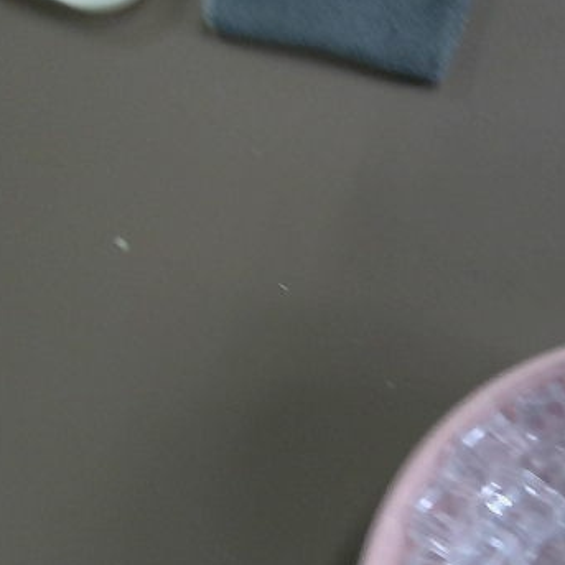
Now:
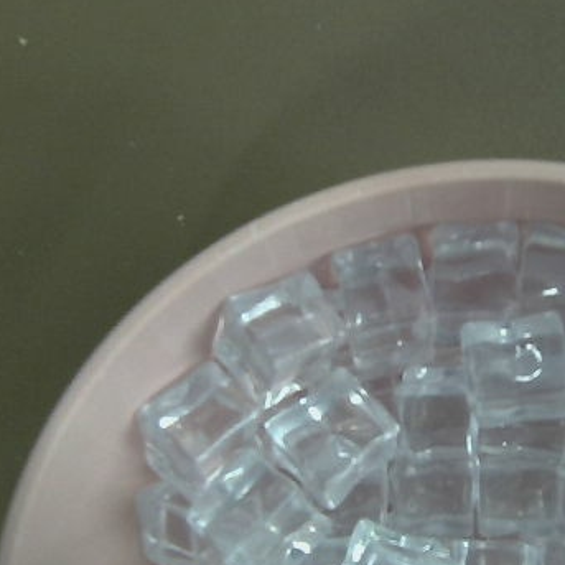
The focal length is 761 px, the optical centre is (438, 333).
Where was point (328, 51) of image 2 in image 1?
[475, 269]
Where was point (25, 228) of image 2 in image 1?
[291, 408]
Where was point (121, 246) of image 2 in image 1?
[354, 412]
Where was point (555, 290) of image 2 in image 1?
out of view
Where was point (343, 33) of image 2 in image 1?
[484, 256]
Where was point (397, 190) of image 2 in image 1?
[557, 357]
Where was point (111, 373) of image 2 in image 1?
[402, 482]
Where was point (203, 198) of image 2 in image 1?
[405, 373]
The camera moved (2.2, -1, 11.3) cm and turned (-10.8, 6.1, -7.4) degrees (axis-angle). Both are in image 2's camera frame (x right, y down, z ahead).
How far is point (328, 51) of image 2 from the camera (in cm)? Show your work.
Same point in image 1: (475, 269)
Lens distortion: small
Corrected for the turn = (475, 269) rotated by (10.8, -6.1, 7.4) degrees = (411, 121)
Parallax in x = 411 - 328 = 83 px
Pixels from centre = 411 - 438 = -27 px
Depth = (focal length * move right - pixels from centre * move ahead) / parallax = (761 * 2.2 - (-27) * 11.3) / 83 = (1674.2 - (-305.1)) / 83 = 1979.3 / 83 = 23.8 cm
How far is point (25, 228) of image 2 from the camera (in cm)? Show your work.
Same point in image 1: (291, 408)
Lens distortion: small
Corrected for the turn = (291, 408) rotated by (10.8, -6.1, 7.4) degrees = (205, 239)
Parallax in x = 205 - 25 = 180 px
Pixels from centre = 205 - 438 = -233 px
Depth = (focal length * move right - pixels from centre * move ahead) / parallax = (761 * 2.2 - (-233) * 11.3) / 180 = (1674.2 - (-2632.9)) / 180 = 4307.1 / 180 = 23.9 cm
